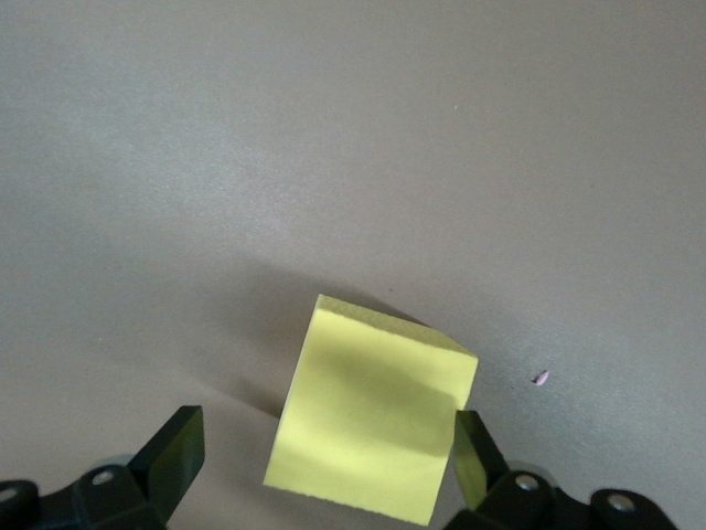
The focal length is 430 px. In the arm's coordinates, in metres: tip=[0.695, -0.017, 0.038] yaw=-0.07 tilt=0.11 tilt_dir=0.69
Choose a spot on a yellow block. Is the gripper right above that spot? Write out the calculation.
Yellow block: at (373, 425)
Where the gripper would land: (329, 431)
Gap right in the image ≈ 0.014 m
Gap up in the image ≈ 0.008 m
Image right, in the arm's axes = (cos(yaw), sin(yaw)) = (cos(-0.07), sin(-0.07)) = (0.998, -0.070)
Image up, in the arm's axes = (-sin(yaw), cos(yaw)) = (0.070, 0.998)
Move = gap right * image right + gap up * image up = 0.014 * (0.998, -0.070) + 0.008 * (0.070, 0.998) = (0.015, 0.007) m
New position = tip + move = (0.695, -0.017) + (0.015, 0.007) = (0.710, -0.010) m
Distance to move = sqrt(0.015^2 + 0.007^2) = 0.017 m
Lined up (within 0.02 m)? 0.017 < 0.02, so yes
